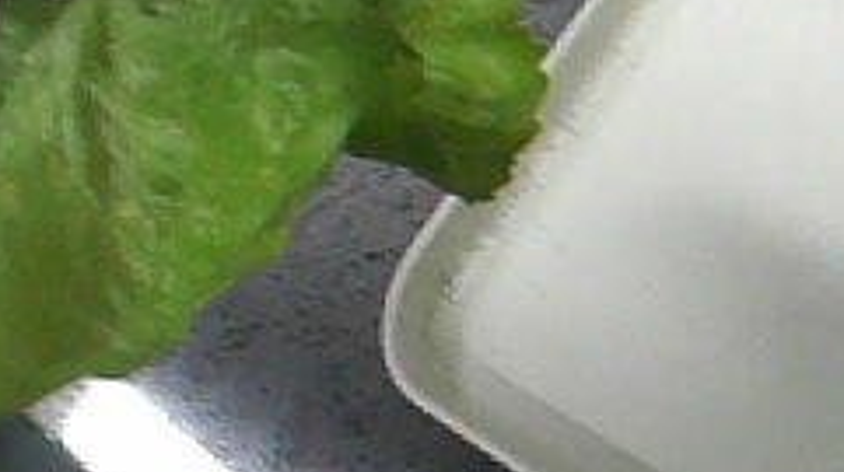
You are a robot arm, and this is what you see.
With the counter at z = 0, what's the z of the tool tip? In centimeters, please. 21 centimetres
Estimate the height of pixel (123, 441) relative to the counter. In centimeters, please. 0 centimetres
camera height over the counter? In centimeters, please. 30 centimetres
